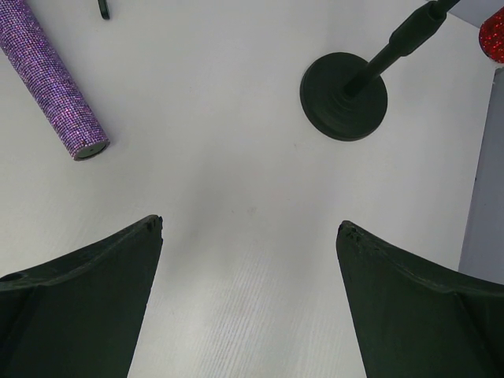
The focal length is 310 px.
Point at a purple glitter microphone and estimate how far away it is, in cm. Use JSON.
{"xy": [37, 63], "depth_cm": 27.3}
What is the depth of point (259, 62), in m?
0.360
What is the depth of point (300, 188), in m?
0.343
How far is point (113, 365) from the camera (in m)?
0.101
